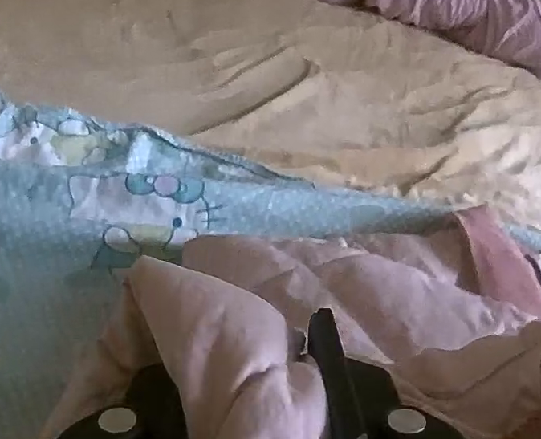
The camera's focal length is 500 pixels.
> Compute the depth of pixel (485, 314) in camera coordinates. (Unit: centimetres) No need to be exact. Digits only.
22
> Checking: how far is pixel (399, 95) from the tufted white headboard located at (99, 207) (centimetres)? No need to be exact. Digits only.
No tufted white headboard visible
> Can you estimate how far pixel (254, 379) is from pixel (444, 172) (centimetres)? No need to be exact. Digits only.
45
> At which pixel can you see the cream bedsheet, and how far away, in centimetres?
(178, 57), 61 cm
